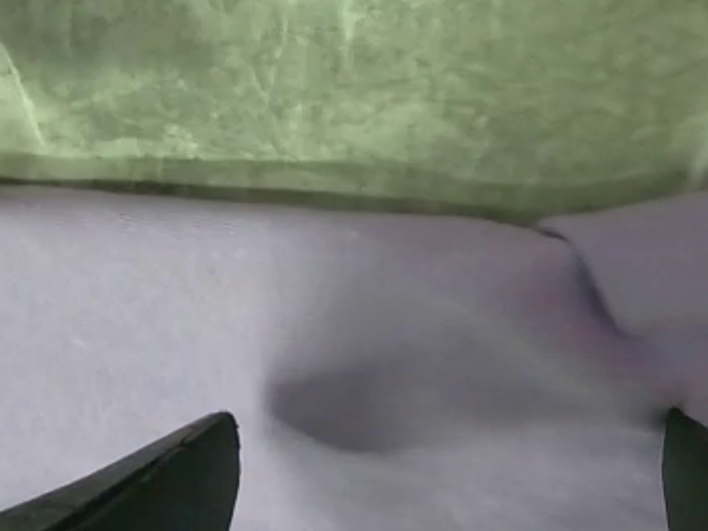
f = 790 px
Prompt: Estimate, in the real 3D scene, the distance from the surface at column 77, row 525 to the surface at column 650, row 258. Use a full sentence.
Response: distance from the surface at column 77, row 525 to the surface at column 650, row 258 is roughly 3.7 inches

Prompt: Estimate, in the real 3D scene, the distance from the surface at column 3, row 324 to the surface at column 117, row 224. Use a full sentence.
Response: distance from the surface at column 3, row 324 to the surface at column 117, row 224 is roughly 1.7 inches

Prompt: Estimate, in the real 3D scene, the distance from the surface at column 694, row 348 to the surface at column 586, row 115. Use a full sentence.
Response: distance from the surface at column 694, row 348 to the surface at column 586, row 115 is roughly 1.8 inches

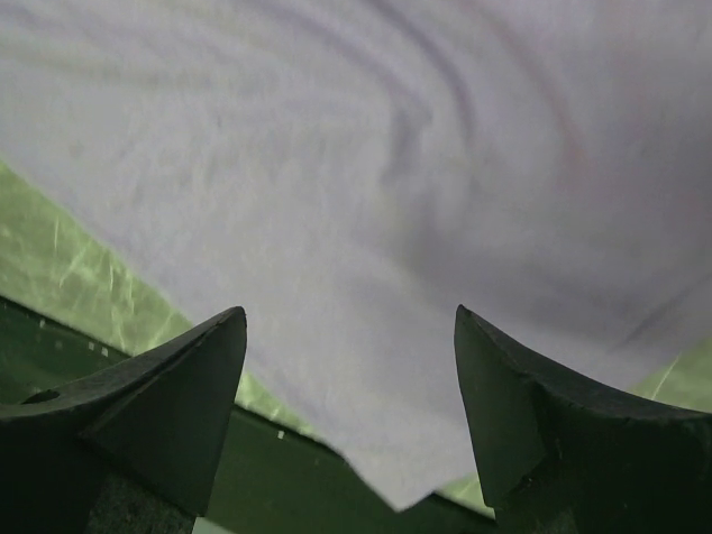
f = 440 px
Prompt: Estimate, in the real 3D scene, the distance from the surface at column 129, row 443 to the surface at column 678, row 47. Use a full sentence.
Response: distance from the surface at column 129, row 443 to the surface at column 678, row 47 is roughly 7.3 inches

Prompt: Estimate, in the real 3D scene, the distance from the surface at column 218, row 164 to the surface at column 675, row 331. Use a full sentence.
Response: distance from the surface at column 218, row 164 to the surface at column 675, row 331 is roughly 8.3 inches

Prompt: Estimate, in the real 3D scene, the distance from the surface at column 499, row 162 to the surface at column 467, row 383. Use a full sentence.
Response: distance from the surface at column 499, row 162 to the surface at column 467, row 383 is roughly 3.5 inches

